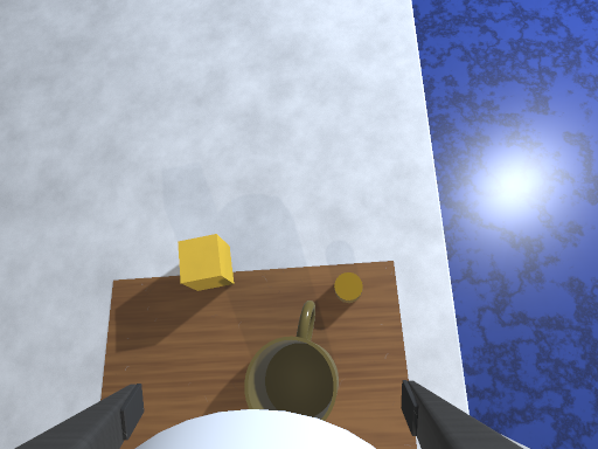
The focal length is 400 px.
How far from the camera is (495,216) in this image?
3.567ft

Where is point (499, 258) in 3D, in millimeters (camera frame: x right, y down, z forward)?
(529, 91, 1051)

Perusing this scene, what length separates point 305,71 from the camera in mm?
530

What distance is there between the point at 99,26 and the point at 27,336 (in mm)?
447

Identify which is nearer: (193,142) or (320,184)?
(320,184)

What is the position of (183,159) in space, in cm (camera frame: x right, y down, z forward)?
(-14.7, -8.3, 50.8)

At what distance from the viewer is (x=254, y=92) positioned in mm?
528

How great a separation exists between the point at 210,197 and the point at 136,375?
216mm

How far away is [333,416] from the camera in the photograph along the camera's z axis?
395 millimetres

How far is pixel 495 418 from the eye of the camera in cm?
93.7

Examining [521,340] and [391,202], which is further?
[521,340]

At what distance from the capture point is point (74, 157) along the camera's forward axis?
1.731 ft

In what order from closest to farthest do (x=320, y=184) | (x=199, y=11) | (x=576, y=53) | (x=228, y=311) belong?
1. (x=228, y=311)
2. (x=320, y=184)
3. (x=199, y=11)
4. (x=576, y=53)

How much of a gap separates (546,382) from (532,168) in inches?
22.17

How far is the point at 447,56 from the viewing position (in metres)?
1.266

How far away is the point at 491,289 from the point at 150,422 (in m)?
0.897

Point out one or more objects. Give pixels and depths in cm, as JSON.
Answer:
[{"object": "cap", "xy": [348, 287], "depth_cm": 41.2}, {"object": "mug", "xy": [293, 373], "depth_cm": 40.8}, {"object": "block", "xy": [204, 262], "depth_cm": 40.8}]

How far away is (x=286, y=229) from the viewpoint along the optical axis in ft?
1.518
